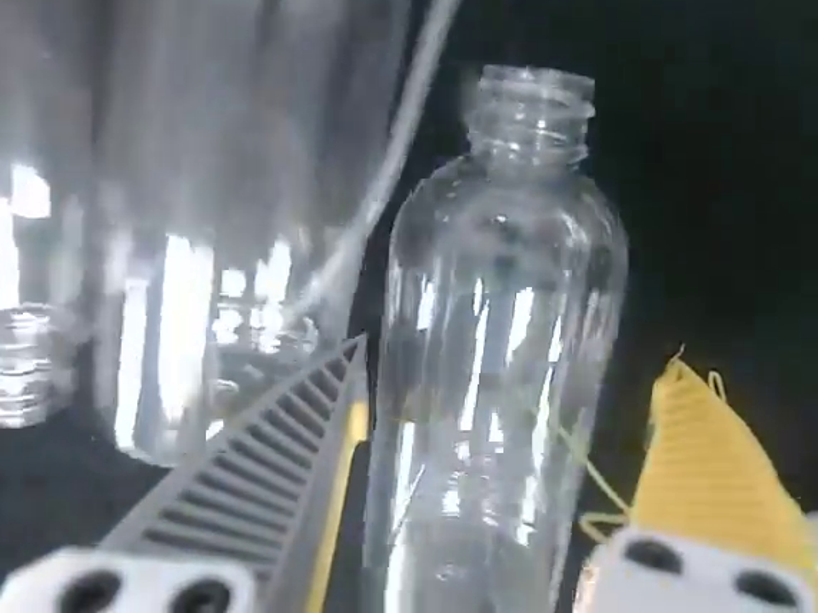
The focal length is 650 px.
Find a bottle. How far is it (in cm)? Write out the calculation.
Position in the image: (259, 35)
Endpoints: (101, 180), (358, 203)
Size in the image = √((358 - 101)² + (203 - 180)²) = 258 px
True size ≈ 5.7 cm
Depth = focal length · true size / size in the image = 650 · 5.7 / 258 = 14.4 cm
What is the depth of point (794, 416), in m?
0.146
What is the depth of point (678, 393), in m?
0.115
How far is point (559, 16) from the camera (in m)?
0.127
